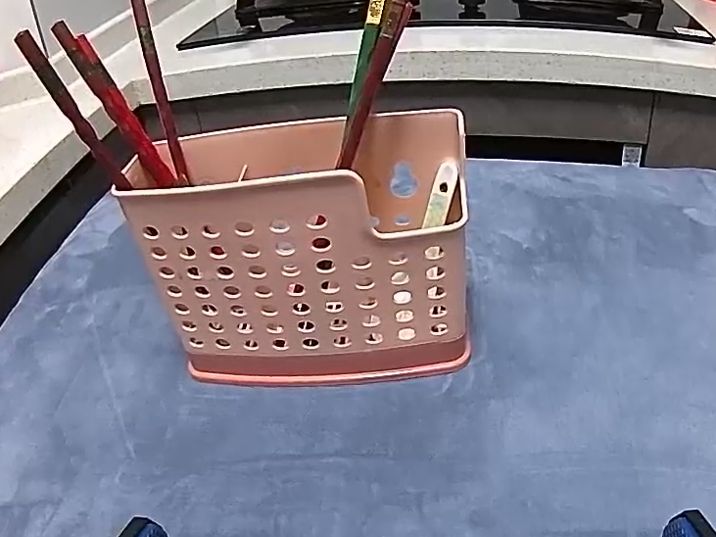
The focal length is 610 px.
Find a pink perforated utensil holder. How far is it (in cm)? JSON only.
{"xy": [291, 268], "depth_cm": 31.8}
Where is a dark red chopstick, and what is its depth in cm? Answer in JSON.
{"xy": [78, 47], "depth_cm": 26.9}
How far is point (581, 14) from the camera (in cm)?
73.2
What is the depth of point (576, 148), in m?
0.732
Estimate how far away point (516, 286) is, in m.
0.427
